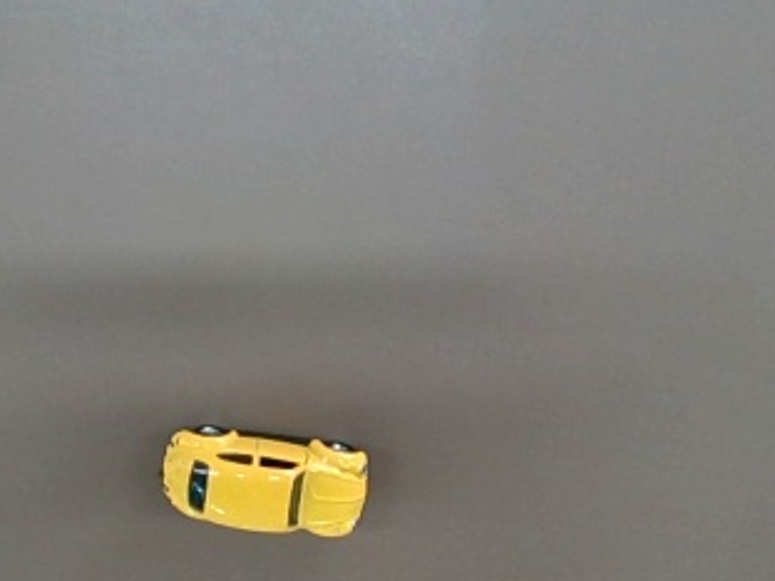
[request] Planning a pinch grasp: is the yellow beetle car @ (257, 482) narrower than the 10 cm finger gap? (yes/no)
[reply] yes
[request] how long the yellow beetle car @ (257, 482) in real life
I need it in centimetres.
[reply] 10.7 cm
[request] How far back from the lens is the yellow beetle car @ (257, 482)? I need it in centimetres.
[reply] 47.9 cm
